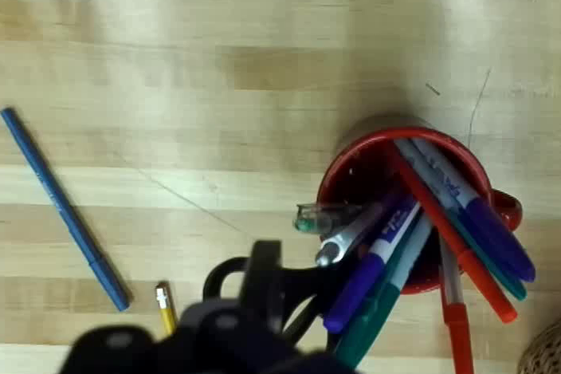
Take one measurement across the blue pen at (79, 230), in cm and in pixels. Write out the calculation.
True size: about 15.0 cm
Edge pixels: (3, 109), (128, 308)
Apparent size = sqrt((128 - 3)^2 + (308 - 109)^2) = 235 px
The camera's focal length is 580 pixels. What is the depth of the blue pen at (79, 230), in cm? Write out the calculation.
Distance = focal length * true size / apparent size = 580 * 15.0 / 235 = 37.0 cm
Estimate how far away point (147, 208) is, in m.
0.387
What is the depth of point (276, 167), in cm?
37.8
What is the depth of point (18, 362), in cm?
42.1
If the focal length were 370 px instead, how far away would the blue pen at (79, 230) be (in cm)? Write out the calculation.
Distance = focal length * true size / apparent size = 370 * 15.0 / 235 = 23.6 cm
